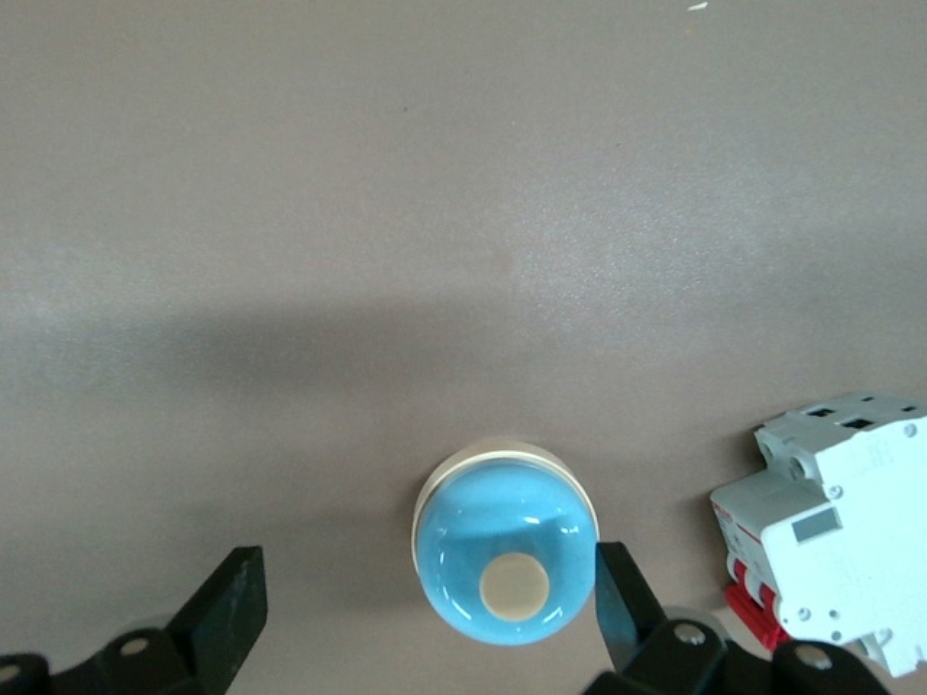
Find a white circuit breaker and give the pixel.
x=827, y=536
